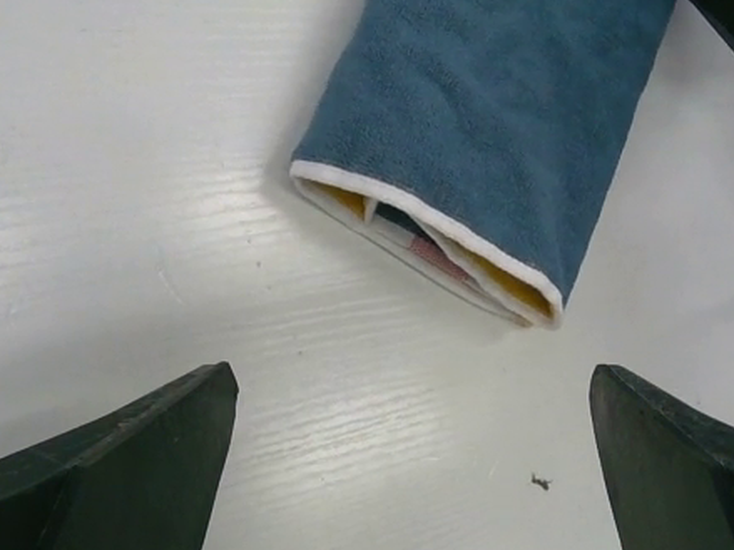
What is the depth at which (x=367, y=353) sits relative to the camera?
249 mm

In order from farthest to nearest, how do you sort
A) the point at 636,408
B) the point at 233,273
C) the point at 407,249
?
the point at 407,249 → the point at 233,273 → the point at 636,408

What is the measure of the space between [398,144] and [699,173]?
209mm

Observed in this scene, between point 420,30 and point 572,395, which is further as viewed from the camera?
point 572,395

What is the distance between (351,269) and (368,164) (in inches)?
1.90

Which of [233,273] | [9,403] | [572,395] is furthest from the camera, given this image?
[572,395]

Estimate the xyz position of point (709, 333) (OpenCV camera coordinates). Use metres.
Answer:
(0.187, 0.032, 0.338)

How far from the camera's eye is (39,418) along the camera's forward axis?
0.661 feet

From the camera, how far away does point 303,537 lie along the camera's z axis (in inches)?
9.19

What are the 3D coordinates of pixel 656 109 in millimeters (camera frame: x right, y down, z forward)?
(149, -86, 327)

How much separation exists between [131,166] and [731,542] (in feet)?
0.647

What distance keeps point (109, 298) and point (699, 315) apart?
287 millimetres

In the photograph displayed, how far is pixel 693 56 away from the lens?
34.3 cm

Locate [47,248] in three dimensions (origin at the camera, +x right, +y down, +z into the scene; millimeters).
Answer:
(-95, -8, 206)

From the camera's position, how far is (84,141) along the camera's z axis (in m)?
0.212

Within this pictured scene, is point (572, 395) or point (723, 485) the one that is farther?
point (572, 395)

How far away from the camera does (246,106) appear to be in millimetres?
235

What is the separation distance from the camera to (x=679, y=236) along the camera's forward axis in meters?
0.330

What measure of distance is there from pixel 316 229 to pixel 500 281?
0.072 m

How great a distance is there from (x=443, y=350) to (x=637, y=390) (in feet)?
0.486

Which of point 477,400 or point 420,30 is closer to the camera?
point 420,30

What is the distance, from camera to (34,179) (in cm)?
20.5

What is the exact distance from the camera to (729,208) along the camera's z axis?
35.0cm
